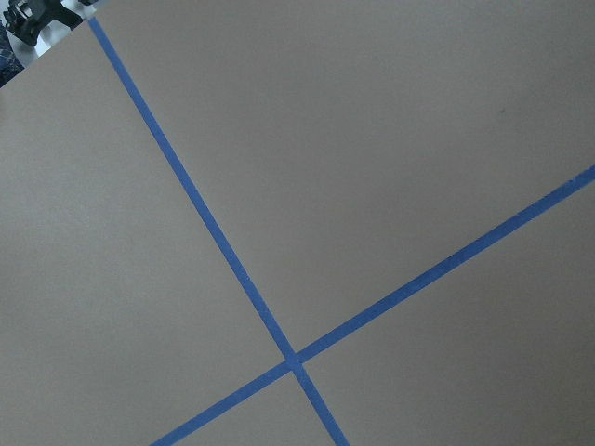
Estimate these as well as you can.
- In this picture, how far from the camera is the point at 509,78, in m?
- Somewhere near 0.356 metres.
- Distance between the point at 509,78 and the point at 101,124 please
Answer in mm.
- roughly 379 millimetres
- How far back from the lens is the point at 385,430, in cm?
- It's 35.2 centimetres away.
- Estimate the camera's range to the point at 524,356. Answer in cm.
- 33.6 centimetres.
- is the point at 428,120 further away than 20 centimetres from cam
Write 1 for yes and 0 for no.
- 1
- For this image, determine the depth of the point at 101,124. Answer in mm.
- I'd say 432 millimetres.
